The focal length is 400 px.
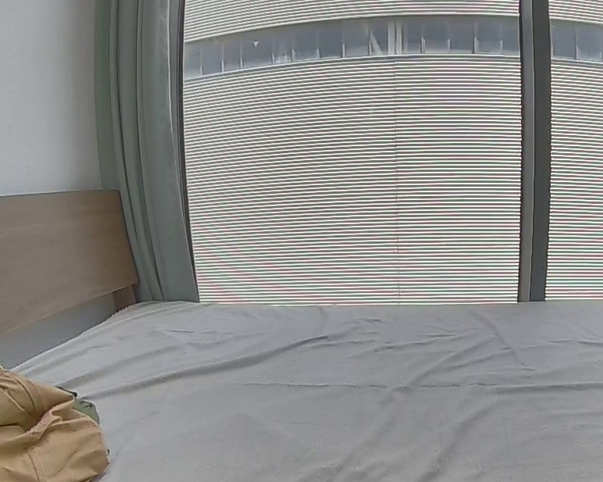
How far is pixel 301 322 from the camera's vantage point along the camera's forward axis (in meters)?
1.28

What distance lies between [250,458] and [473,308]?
0.94 m

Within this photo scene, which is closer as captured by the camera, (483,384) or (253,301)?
(483,384)

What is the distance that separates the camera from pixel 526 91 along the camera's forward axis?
1.31m

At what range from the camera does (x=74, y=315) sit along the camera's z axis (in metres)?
1.41

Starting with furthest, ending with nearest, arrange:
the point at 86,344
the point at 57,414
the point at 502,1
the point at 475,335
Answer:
the point at 502,1 > the point at 86,344 > the point at 475,335 > the point at 57,414

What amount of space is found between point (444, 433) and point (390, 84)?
4.324 ft

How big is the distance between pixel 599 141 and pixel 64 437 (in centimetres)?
173.6

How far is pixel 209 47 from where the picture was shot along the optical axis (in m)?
1.72

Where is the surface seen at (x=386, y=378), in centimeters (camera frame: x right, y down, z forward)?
(17.2, 28.8, 80.9)

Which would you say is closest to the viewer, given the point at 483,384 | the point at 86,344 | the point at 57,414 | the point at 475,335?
the point at 57,414

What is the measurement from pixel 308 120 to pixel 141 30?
0.76m

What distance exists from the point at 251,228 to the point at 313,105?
54.3 centimetres

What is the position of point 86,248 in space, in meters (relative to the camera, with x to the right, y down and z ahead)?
(-0.807, 0.006, 1.501)

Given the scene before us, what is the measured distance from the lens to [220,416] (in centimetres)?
73.1

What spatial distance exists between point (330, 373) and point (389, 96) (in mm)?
1101

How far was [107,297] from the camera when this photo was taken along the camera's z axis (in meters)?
1.59

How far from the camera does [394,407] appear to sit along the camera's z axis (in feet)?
2.25

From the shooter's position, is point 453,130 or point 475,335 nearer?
point 475,335

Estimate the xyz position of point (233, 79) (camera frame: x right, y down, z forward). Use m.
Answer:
(-0.295, -0.663, 1.690)

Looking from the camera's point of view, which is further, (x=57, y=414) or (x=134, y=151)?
(x=134, y=151)

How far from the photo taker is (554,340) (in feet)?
2.92

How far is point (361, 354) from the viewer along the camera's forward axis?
970 mm
